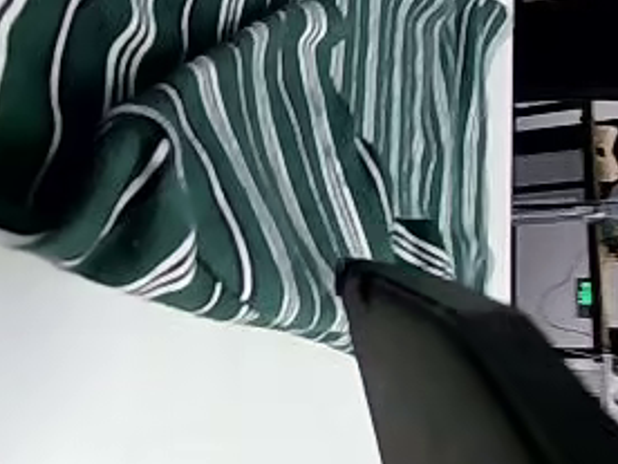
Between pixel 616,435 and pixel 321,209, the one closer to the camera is pixel 616,435.
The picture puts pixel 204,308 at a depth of 14.9 cm.
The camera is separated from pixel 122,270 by 11.2 cm.
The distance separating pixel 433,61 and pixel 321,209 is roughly 19.4 cm.
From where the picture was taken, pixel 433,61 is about 37.1 cm away.
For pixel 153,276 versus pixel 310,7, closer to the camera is pixel 153,276.
